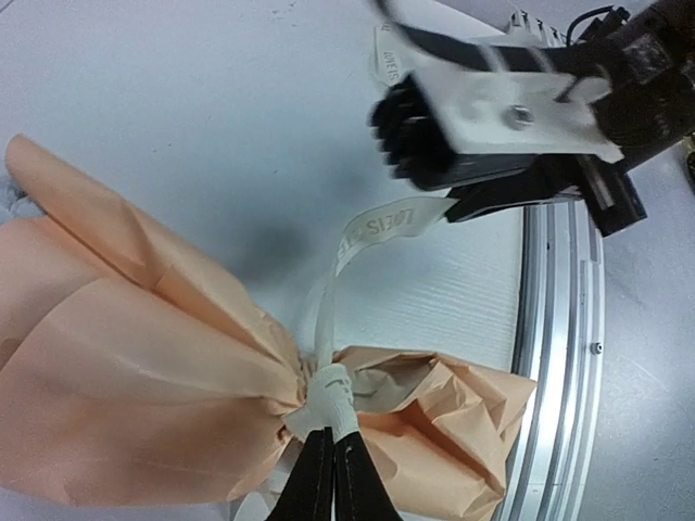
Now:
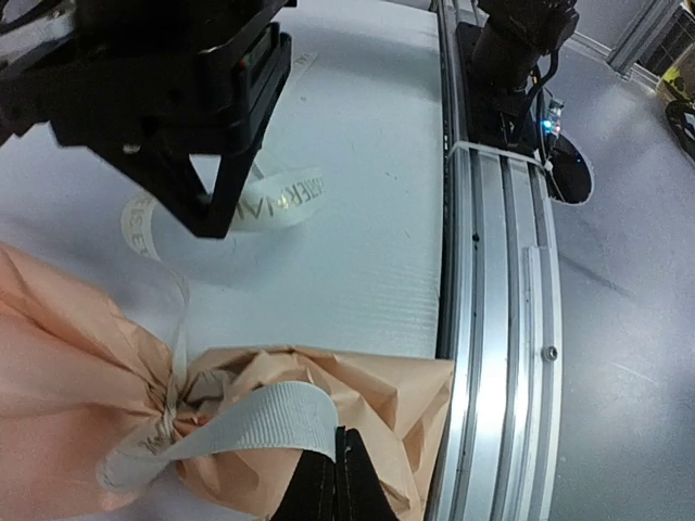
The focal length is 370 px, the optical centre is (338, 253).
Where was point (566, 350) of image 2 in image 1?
[606, 348]
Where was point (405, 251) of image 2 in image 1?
[496, 249]
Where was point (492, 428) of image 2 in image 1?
[553, 408]
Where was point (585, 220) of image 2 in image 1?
[623, 245]
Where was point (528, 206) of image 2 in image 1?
[585, 226]
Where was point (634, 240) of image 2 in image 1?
[656, 267]
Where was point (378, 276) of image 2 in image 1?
[476, 268]
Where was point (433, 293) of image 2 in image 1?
[516, 288]
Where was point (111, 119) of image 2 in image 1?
moved
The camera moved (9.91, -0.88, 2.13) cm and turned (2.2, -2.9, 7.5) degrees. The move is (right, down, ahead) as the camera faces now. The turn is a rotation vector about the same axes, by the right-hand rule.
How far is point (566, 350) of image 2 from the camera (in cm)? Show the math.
Match in image 1: (606, 348)
Lens distortion: too large to triangulate
Estimated depth ≈ 23.4 cm
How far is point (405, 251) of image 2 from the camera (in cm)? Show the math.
Match in image 1: (496, 249)
Lens distortion: too large to triangulate
Estimated depth ≈ 26.6 cm
